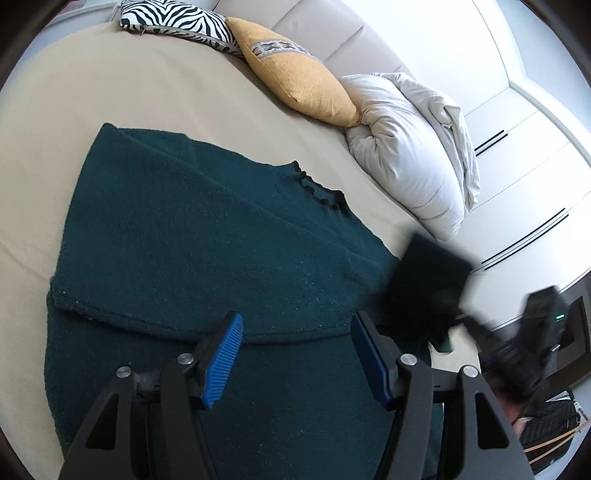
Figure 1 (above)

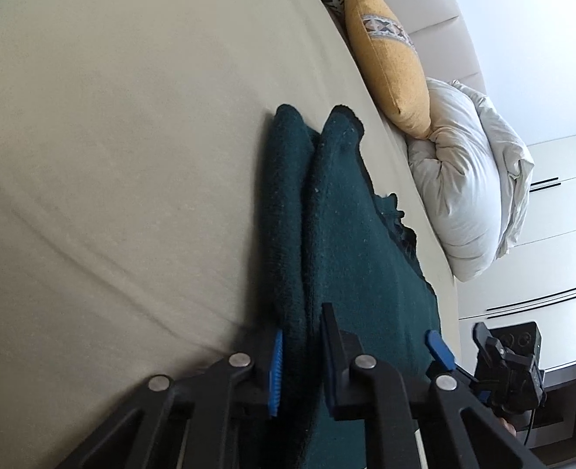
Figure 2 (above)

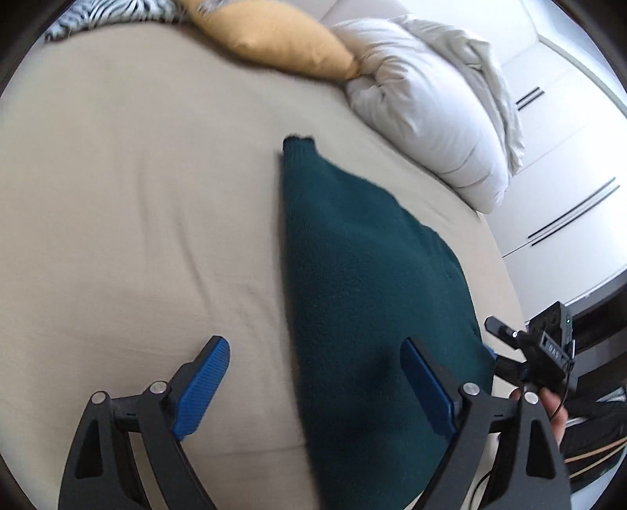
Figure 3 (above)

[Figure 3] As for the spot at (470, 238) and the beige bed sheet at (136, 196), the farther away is the spot at (470, 238).
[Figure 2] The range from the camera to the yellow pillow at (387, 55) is 40.1 cm.
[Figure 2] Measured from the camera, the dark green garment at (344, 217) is 17.3 cm away.
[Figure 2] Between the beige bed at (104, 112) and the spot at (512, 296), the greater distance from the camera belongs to the spot at (512, 296).
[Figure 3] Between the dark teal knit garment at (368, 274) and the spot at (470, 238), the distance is 49.2 cm.
